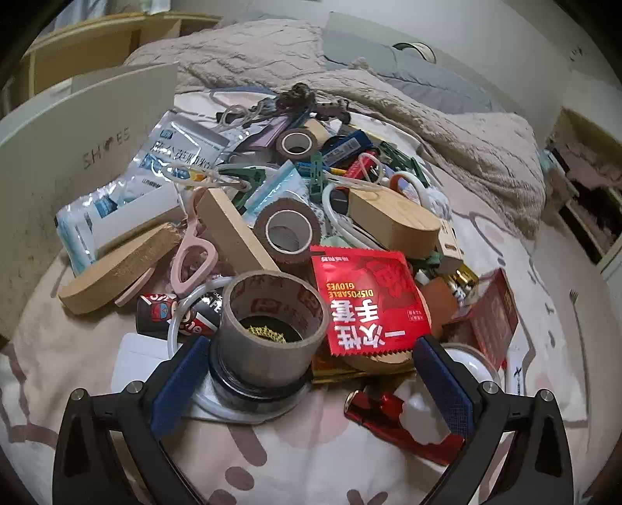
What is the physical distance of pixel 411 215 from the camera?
155 millimetres

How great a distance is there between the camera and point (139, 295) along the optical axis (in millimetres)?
113

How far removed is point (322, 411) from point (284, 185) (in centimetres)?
15.4

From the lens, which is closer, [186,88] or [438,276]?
[438,276]

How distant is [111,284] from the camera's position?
0.313ft

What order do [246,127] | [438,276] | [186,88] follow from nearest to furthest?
[438,276] → [246,127] → [186,88]

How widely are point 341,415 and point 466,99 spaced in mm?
1003

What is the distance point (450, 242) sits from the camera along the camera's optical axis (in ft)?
0.566

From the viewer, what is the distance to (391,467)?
89mm

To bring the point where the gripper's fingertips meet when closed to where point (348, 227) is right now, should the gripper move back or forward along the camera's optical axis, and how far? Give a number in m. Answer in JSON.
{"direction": "forward", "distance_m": 0.028}

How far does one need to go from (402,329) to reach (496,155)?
456 mm

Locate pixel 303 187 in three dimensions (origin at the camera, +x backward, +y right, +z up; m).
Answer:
(-0.180, -0.007, 0.063)

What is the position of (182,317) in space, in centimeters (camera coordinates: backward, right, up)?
(-11.2, -6.9, -2.6)

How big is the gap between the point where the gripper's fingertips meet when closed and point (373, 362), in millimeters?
39

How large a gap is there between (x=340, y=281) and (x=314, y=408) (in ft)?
0.218

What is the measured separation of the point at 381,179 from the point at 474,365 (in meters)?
0.180

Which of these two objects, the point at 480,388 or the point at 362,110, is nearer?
the point at 480,388

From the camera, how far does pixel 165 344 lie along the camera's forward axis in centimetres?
10.2

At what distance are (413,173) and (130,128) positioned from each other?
321 millimetres

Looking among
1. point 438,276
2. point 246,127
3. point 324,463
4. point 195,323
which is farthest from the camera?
point 246,127

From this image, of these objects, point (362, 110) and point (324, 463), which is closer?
point (324, 463)

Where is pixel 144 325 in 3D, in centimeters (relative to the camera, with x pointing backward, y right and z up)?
(-10.3, -9.0, -3.1)

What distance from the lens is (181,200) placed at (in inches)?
4.91

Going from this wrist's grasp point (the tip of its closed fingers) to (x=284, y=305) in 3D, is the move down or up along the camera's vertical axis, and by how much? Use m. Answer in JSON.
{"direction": "up", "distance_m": 0.019}

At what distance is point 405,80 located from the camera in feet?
1.956

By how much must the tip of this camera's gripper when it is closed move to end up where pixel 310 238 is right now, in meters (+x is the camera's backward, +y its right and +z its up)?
(-0.016, -0.003, 0.054)

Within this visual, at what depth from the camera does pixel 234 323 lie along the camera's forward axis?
7.8cm
